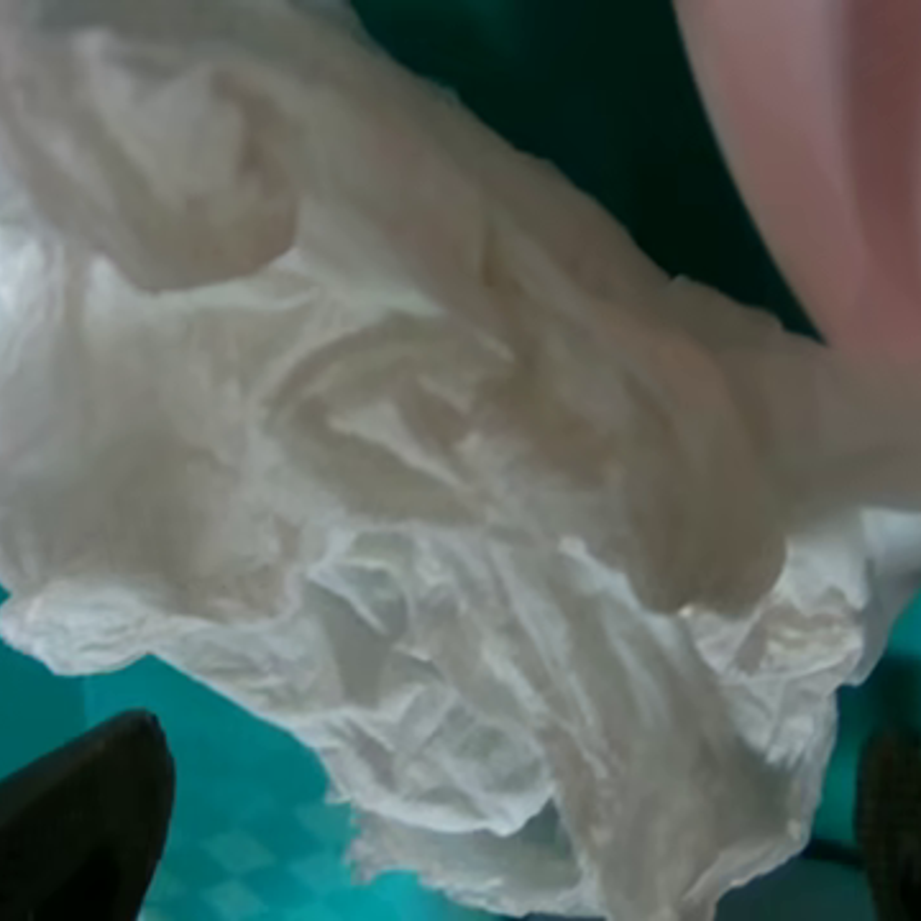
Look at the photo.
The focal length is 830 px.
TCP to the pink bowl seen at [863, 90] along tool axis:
0.3 inches
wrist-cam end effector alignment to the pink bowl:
right 1.2 inches / up 2.7 inches
